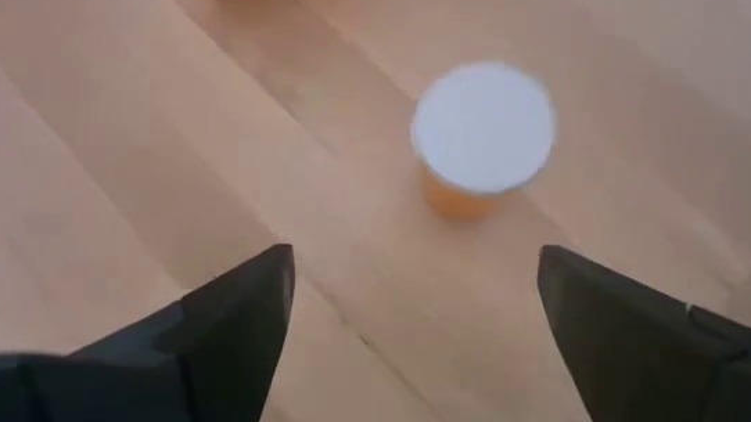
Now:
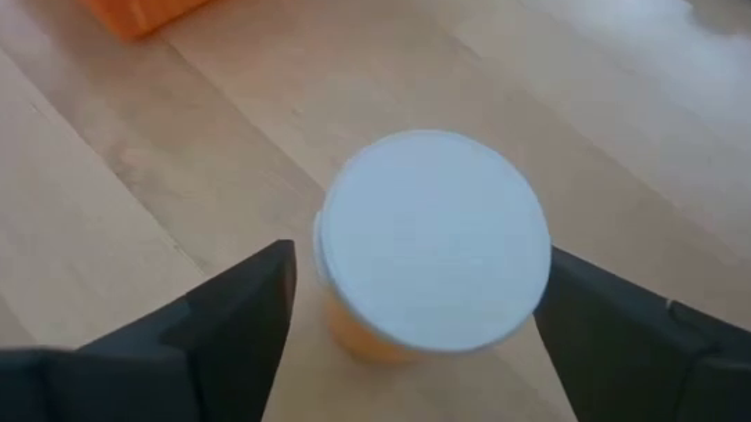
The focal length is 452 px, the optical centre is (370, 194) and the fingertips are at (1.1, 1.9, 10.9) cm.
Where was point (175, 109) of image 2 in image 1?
[299, 41]
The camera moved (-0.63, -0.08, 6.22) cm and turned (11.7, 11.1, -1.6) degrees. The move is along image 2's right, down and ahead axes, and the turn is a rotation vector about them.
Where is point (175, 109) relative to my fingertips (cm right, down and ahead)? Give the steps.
Same point in image 1: (299, 41)
Lens distortion: small
Corrected for the turn = (299, 41) rotated by (-11.7, -11.1, 1.6) degrees = (214, 131)
Parallax in x = 214 - 175 = 39 px
Pixels from centre = 214 - 370 = -156 px
Depth = (focal length * move right - pixels from centre * move ahead) / parallax = (452 * (-0.63) - (-156) * 6.22) / 39 = (-284.76 - (-970.32)) / 39 = 685.56 / 39 = 17.6 cm
Right of the camera = (x - centre x) * depth / focal length = (175 - 370) * 17.6 / 452 = -7.6 cm
Down from the camera = (y - centre y) * depth / focal length = (109 - 194) * 17.6 / 452 = -3.3 cm
From the fingertips = (right, down, depth) - fingertips = (-7.6, -3.3, 17.6) - (1.1, 1.9, 10.9) = (-8.7, -5.2, 6.7) cm
Would closing now pinch that exact spot? no
